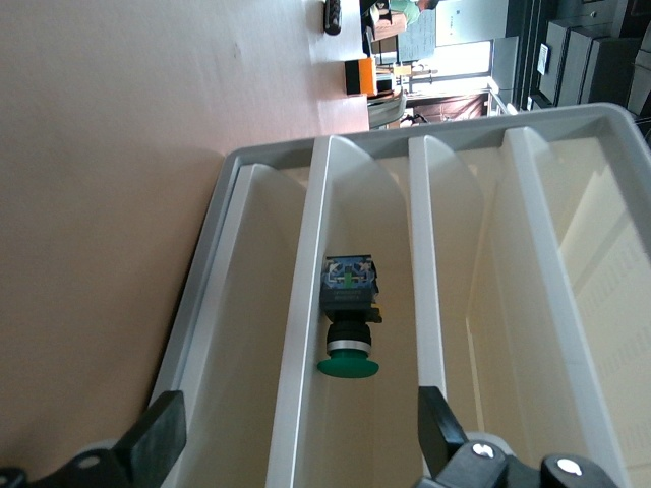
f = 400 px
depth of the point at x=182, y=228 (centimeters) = 25.3
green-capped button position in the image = x=348, y=325
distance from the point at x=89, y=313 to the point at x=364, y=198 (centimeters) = 20.1
